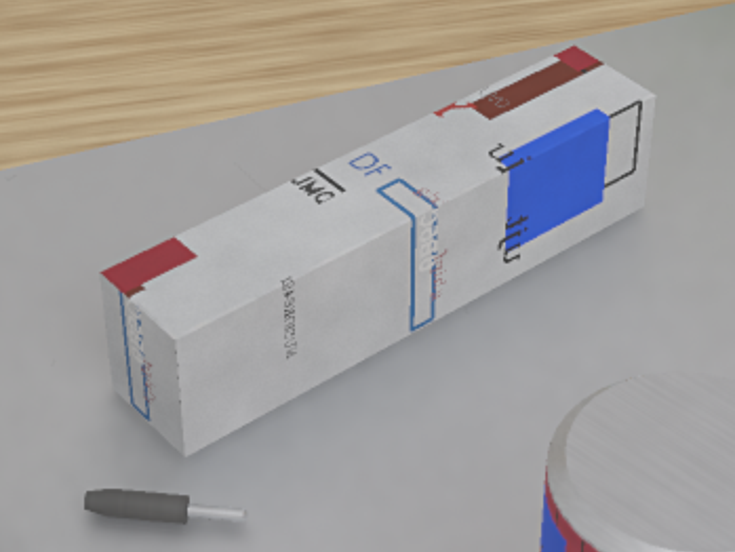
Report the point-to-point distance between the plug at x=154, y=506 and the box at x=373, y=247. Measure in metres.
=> 0.106 m
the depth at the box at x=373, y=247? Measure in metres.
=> 0.633 m
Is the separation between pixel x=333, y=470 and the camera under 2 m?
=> yes
